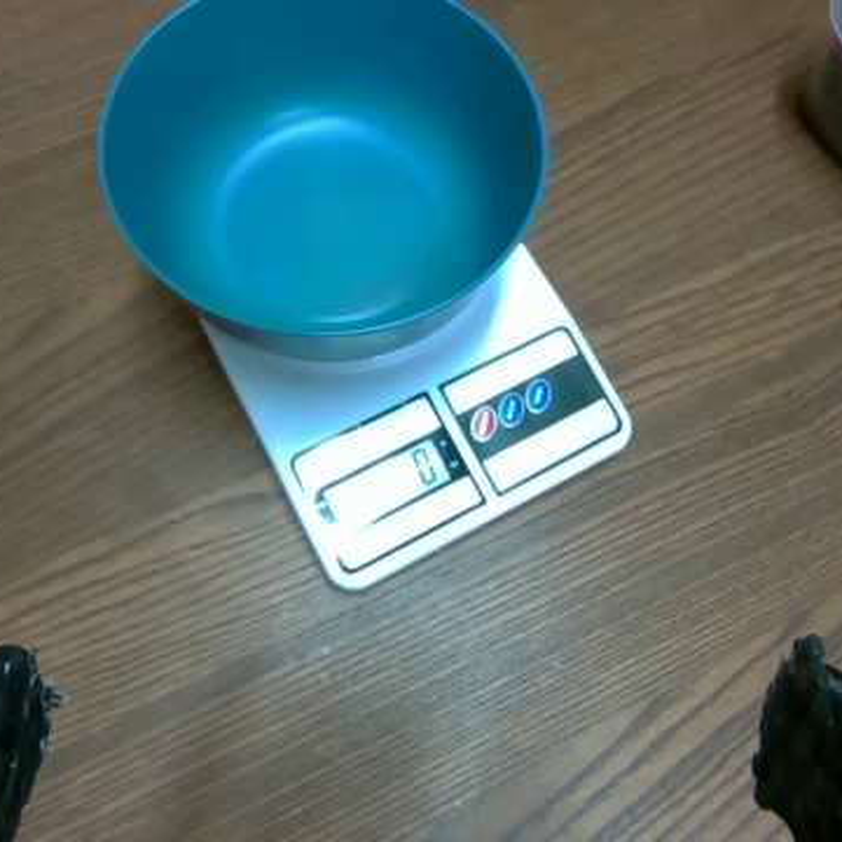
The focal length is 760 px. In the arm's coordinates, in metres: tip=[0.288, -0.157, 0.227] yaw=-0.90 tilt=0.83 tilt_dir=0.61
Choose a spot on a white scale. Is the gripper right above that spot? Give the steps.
White scale: pixel (450, 457)
Spot straight below the gripper: (377, 708)
Offset right in the picture ≈ 0.029 m
Offset up in the picture ≈ 0.104 m
Picture right, in the arm's axes = (cos(yaw), sin(yaw)) = (cos(-0.90), sin(-0.90)) = (0.622, -0.783)
Picture up, in the arm's axes = (-sin(yaw), cos(yaw)) = (0.783, 0.622)
Move = offset right · picture right + offset up · picture up = 0.029 · (0.622, -0.783) + 0.104 · (0.783, 0.622) = (0.099, 0.042) m
Target = tip + move = (0.288, -0.157) + (0.099, 0.042) = (0.387, -0.115) m
Distance to move = √(0.099² + 0.042²) = 0.108 m
Lined up (within 0.02 m)? 0.108 ≥ 0.02, so no
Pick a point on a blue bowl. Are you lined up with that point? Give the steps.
Blue bowl: pixel (326, 171)
Spot straight below the gripper: (377, 708)
Offset right in the picture ≈ -0.031 m
Offset up in the picture ≈ 0.231 m
Picture right, in the arm's axes = (cos(yaw), sin(yaw)) = (cos(-0.90), sin(-0.90)) = (0.622, -0.783)
Picture up, in the arm's axes = (-sin(yaw), cos(yaw)) = (0.783, 0.622)
Move = offset right · picture right + offset up · picture up = -0.031 · (0.622, -0.783) + 0.231 · (0.783, 0.622) = (0.162, 0.168) m
Target = tip + move = (0.288, -0.157) + (0.162, 0.168) = (0.450, 0.011) m
Distance to move = √(0.162² + 0.168²) = 0.233 m
Lined up (within 0.02 m)? 0.233 ≥ 0.02, so no
